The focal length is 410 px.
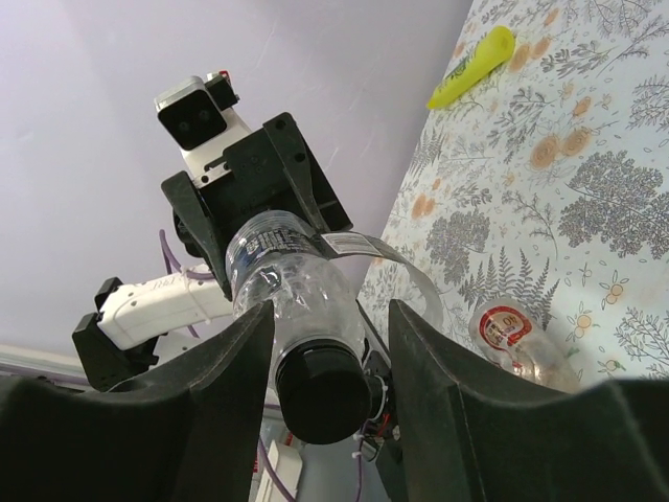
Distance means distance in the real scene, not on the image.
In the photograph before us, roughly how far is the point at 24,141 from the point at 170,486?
850 mm

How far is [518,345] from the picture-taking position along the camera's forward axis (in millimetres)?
329

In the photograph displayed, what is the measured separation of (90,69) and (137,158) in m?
0.160

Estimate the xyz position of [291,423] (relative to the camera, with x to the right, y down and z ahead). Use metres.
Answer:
(-0.014, 0.052, 0.128)

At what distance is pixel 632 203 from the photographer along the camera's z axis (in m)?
0.327

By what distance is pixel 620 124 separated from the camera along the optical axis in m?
0.360

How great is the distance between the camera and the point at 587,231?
1.182 feet

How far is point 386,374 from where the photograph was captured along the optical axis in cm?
63.5

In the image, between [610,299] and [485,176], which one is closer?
[610,299]

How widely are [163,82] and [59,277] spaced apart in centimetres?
41.6

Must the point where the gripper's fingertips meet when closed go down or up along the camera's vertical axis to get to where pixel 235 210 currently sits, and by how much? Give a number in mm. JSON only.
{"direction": "up", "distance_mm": 54}

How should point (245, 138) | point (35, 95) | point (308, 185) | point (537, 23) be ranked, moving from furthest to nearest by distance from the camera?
point (35, 95)
point (537, 23)
point (245, 138)
point (308, 185)

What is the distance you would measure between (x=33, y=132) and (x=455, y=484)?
2.846ft

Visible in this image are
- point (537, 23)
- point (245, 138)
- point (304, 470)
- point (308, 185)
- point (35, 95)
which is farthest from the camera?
point (304, 470)

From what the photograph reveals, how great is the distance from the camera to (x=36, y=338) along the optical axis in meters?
0.792

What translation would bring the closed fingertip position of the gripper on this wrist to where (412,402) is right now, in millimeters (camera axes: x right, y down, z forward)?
(21, 17, -48)

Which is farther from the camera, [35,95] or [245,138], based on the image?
[35,95]

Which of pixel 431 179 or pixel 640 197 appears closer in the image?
pixel 640 197

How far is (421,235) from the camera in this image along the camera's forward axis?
26.33 inches

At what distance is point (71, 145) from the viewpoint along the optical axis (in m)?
0.717

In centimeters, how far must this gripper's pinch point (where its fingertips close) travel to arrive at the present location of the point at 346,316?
1.1

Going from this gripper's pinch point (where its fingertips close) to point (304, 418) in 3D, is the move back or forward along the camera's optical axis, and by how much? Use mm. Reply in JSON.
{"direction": "back", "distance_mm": 20}

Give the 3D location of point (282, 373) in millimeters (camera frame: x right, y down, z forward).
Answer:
(-17, 40, 138)

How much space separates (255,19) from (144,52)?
201mm

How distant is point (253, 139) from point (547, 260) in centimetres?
29.6

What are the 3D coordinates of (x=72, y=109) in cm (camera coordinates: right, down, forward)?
(-45.4, -25.3, 70.3)

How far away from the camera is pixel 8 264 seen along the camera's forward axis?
0.748m
